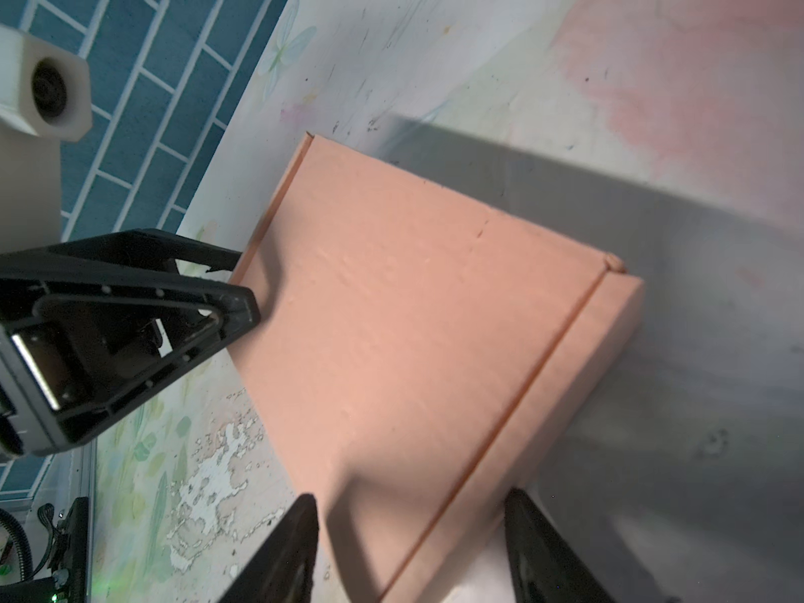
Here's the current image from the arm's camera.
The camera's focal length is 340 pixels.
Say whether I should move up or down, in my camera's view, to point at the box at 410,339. Up
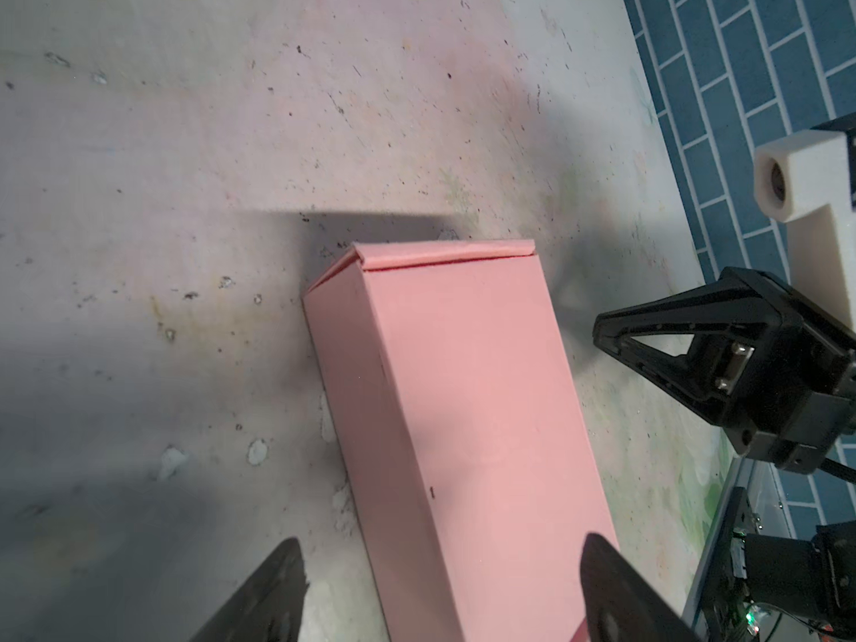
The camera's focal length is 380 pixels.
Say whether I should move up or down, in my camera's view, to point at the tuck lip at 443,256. Up
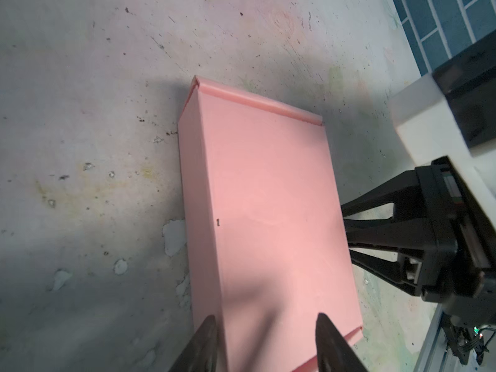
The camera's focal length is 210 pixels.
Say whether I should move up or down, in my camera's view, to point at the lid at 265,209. Up
